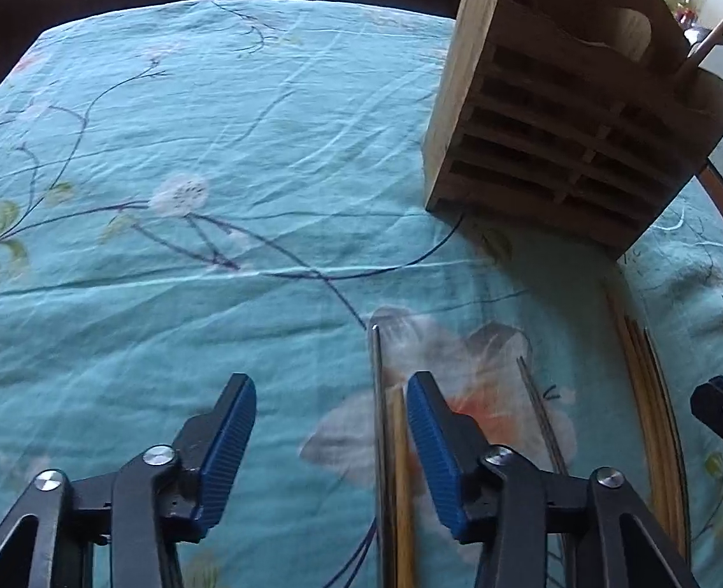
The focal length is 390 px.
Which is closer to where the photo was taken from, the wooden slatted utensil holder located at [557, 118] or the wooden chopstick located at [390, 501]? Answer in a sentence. Looking at the wooden slatted utensil holder located at [557, 118] and the wooden chopstick located at [390, 501], the camera sits closer to the wooden chopstick.
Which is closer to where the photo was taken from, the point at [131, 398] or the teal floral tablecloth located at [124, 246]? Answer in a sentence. Looking at the point at [131, 398] and the teal floral tablecloth located at [124, 246], the camera sits closer to the point at [131, 398].
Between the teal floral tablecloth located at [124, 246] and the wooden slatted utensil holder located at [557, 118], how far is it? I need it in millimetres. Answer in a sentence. The Euclidean distance from the wooden slatted utensil holder located at [557, 118] to the teal floral tablecloth located at [124, 246] measures 202 mm.
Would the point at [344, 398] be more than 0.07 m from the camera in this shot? Yes
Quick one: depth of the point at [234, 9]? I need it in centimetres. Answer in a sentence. The estimated depth of the point at [234, 9] from the camera is 30.9 cm.
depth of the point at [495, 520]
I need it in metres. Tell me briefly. The depth of the point at [495, 520] is 0.065 m.
